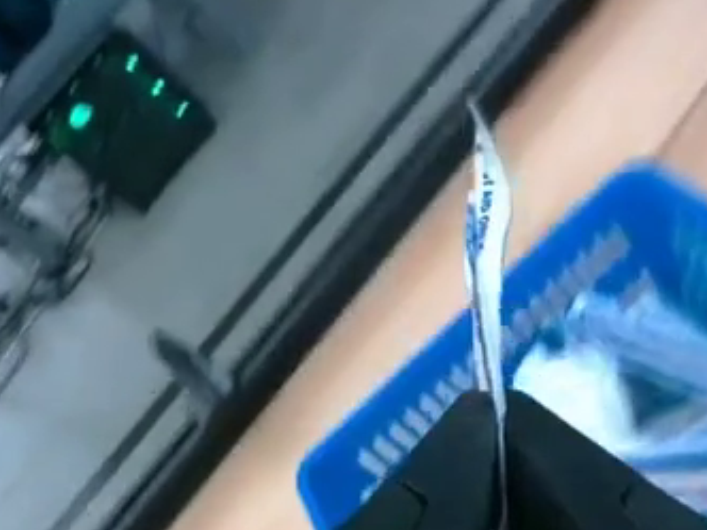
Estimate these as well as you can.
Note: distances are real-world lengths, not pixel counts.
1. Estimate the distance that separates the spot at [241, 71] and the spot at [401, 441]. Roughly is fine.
3.0m
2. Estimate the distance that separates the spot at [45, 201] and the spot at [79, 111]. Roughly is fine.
0.4m
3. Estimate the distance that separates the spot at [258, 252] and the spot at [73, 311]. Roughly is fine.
1.0m
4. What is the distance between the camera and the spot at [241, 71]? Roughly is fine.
3.1m
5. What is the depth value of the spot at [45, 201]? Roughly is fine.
2.8m
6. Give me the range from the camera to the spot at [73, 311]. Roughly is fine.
2.7m
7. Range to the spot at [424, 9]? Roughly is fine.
2.4m
